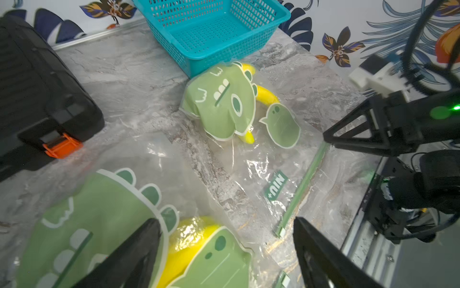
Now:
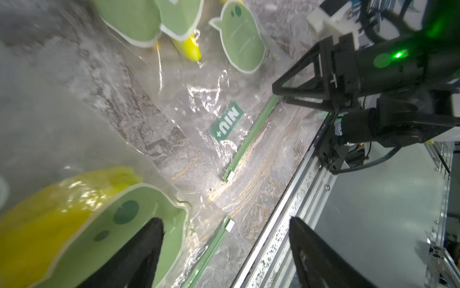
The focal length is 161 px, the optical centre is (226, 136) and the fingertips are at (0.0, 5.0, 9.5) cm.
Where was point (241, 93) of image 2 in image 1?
[284, 163]
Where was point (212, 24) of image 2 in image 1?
[261, 121]
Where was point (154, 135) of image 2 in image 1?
[225, 195]
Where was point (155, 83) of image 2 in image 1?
[226, 159]
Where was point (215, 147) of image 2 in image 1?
[268, 206]
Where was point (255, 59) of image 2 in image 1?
[293, 137]
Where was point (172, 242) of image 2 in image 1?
[243, 277]
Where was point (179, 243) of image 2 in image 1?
[247, 283]
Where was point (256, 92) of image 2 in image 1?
[297, 161]
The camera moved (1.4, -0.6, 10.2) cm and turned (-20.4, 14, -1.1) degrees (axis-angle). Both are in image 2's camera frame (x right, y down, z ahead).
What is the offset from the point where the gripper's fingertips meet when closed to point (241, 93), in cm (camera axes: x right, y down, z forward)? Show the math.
Same point in image 1: (284, 163)
Lens distortion: small, but non-square pixels can throw off triangulation
Depth by eye ~ 27.2 cm
Right of the camera ~ 2.5 cm
Down from the camera ~ -6.7 cm
Offset = (right, down, depth) - fingertips = (2.5, -6.7, 27.2) - (0.0, 5.0, 9.5) = (2.5, -11.7, 17.7) cm
Is that point where the fingertips would close? no
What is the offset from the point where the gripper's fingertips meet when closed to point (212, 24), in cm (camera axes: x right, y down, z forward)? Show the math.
Same point in image 1: (261, 121)
Lens distortion: small, but non-square pixels can throw off triangulation
Depth by eye ~ 23.9 cm
Right of the camera ~ -2.1 cm
Down from the camera ~ -15.5 cm
Offset = (right, down, depth) - fingertips = (-2.1, -15.5, 23.9) - (0.0, 5.0, 9.5) = (-2.1, -20.5, 14.4) cm
Is that point where the fingertips would close? no
